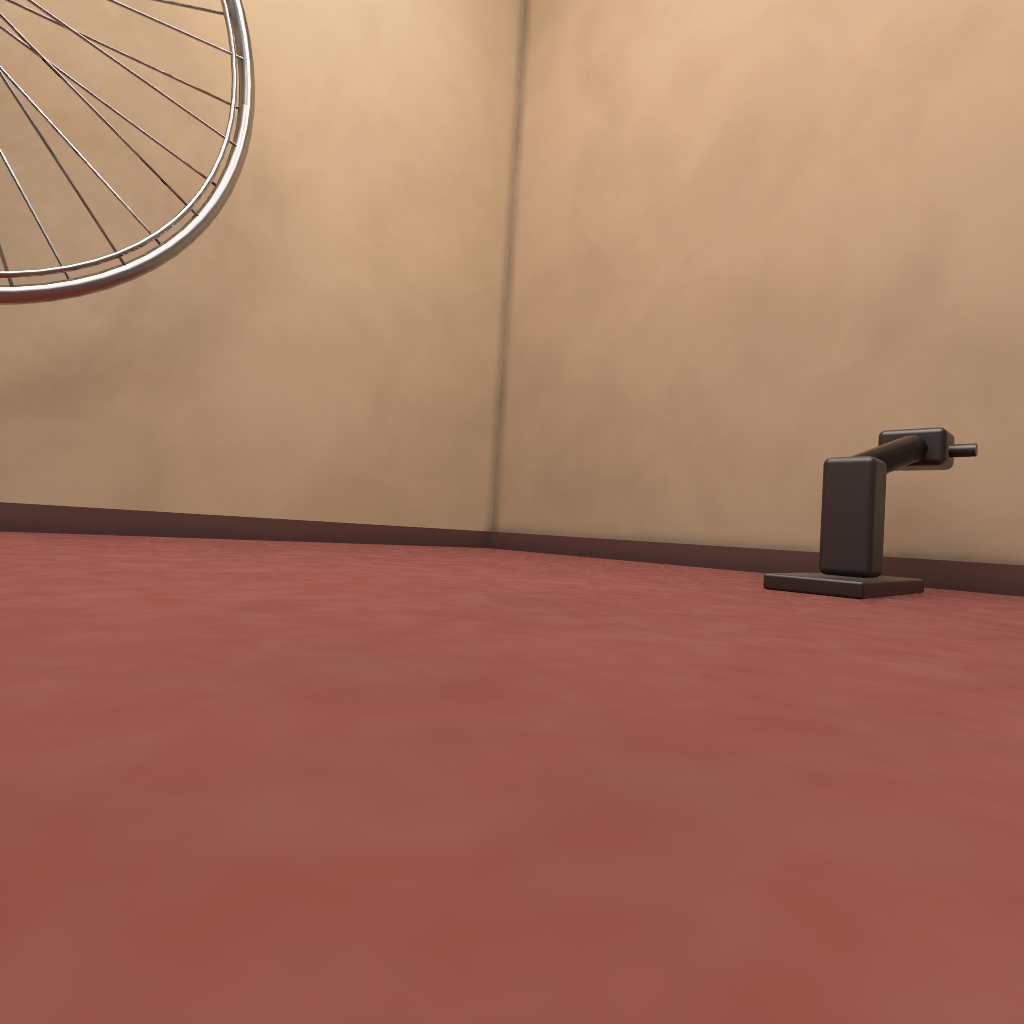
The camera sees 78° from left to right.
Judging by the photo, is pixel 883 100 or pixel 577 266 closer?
pixel 883 100

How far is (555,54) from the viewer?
2.222 meters

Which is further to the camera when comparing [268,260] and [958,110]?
[268,260]

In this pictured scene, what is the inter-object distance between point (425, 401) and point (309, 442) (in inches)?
17.18

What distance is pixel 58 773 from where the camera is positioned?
0.496 ft

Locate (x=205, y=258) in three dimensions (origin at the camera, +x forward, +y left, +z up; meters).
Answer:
(1.572, 0.758, 0.627)

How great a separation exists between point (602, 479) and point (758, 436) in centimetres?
49.4

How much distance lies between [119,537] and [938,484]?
1747 millimetres

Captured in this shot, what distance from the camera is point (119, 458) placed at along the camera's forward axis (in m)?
1.448

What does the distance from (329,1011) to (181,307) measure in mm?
1737

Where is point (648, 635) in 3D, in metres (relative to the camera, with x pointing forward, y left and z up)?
(0.428, -0.092, -0.083)

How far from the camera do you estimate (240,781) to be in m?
0.153

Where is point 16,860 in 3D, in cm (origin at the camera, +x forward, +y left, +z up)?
(11.4, 8.9, -6.2)

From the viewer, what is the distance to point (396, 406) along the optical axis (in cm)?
198.5

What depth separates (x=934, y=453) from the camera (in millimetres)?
1142

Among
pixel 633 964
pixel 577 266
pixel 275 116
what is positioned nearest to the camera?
pixel 633 964

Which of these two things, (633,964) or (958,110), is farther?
(958,110)

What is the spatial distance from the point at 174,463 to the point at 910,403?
1.696m

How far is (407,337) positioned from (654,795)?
1.985m

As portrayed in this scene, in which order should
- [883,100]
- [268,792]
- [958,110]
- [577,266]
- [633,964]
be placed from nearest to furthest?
[633,964], [268,792], [958,110], [883,100], [577,266]

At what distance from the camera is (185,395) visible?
1546 mm

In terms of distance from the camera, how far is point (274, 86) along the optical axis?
5.531ft

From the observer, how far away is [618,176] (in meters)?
1.994
